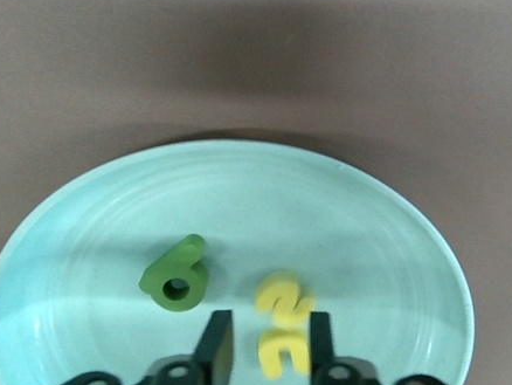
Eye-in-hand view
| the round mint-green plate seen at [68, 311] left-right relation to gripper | left |
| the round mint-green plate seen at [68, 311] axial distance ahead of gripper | 3.2 centimetres |
